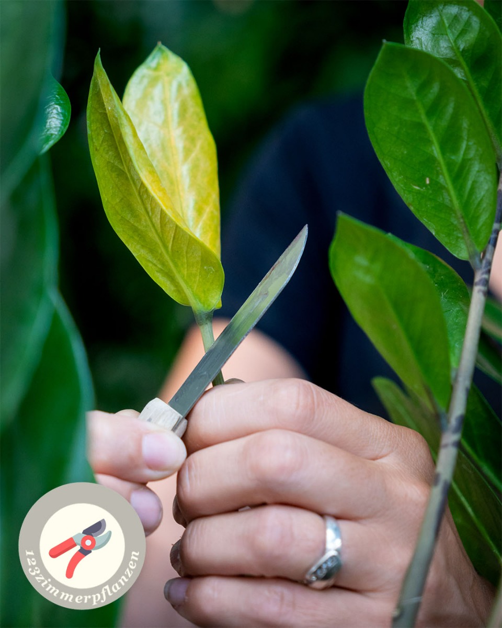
Is the zz plant leaf seen at (147, 189)'s width under 20 millimetres?
Answer:
Nope.
Find the depth of the silver ring seen at (327, 559). (in millimeters) A rough figure will do. Write numbers in words.
Answer:
Two hundred sixty-three millimetres.
Please tell me how long the silver ring seen at (327, 559) is. (in millimeters) A rough figure will do. Write numbers in words.
Answer:
Twenty-one millimetres.
